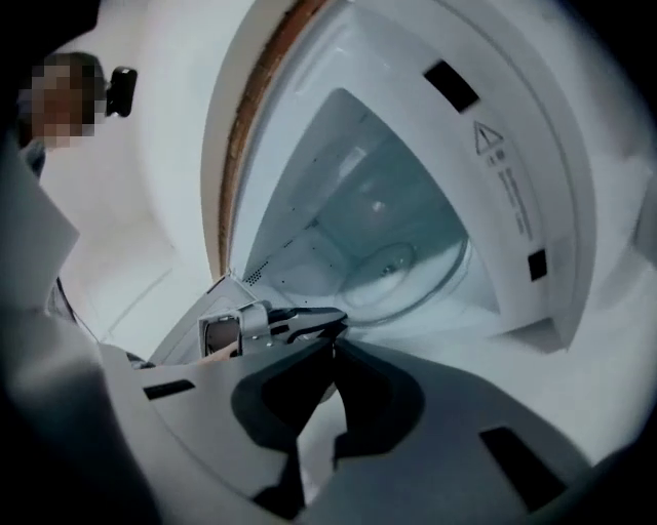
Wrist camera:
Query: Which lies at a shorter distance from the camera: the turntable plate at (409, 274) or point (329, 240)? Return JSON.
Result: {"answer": "turntable plate at (409, 274)"}
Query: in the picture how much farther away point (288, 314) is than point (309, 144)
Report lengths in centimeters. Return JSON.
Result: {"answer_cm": 9.5}
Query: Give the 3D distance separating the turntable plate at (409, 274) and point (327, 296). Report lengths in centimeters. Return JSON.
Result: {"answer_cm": 18.4}
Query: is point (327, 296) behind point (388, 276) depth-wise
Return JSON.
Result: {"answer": true}
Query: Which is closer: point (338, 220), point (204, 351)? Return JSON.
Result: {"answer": "point (204, 351)"}
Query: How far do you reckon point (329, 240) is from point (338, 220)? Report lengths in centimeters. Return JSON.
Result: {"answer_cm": 6.4}
